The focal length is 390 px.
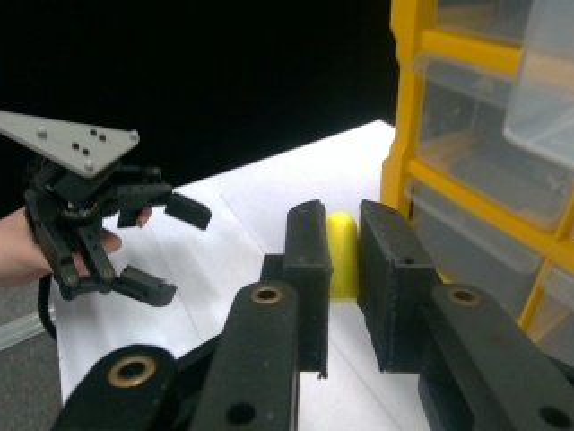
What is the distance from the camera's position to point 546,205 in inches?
8.77

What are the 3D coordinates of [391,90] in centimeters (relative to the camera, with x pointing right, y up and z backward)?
(40.1, 47.6, -146.7)

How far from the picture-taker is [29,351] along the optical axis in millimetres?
1159

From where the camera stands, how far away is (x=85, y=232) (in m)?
0.296

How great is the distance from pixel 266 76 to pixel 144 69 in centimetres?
37.0

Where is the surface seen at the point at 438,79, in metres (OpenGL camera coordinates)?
(0.096, 0.086, -0.241)

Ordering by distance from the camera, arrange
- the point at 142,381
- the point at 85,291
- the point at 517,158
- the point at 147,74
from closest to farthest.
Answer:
the point at 142,381 < the point at 517,158 < the point at 85,291 < the point at 147,74

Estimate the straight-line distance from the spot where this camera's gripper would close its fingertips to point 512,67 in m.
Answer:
0.165

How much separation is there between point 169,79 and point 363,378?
41.98 inches

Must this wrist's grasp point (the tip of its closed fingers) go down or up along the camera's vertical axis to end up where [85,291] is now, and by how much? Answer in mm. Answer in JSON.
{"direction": "down", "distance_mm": 46}

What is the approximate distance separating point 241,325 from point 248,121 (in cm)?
130.1

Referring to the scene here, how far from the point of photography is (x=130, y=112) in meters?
1.140

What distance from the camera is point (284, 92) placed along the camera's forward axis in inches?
51.83

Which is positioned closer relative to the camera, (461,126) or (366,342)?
(461,126)

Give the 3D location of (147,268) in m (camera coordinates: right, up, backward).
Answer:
(-0.143, -0.055, -0.410)

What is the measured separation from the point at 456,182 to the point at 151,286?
0.231m

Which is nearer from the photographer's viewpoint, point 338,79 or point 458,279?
point 458,279

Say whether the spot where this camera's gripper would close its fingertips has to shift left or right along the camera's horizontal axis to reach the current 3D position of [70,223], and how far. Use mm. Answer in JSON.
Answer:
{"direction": "left", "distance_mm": 174}

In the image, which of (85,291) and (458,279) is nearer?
(85,291)

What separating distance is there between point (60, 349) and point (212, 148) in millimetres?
1033

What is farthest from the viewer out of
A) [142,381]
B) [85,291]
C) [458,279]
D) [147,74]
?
[147,74]

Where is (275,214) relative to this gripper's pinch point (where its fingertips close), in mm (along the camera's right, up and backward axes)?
(-28, 7, -352)

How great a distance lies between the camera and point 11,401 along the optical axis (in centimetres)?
104.3

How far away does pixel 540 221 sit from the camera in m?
0.228

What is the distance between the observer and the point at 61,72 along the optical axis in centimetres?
100.4

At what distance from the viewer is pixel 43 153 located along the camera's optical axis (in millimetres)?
269

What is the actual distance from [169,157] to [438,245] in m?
1.093
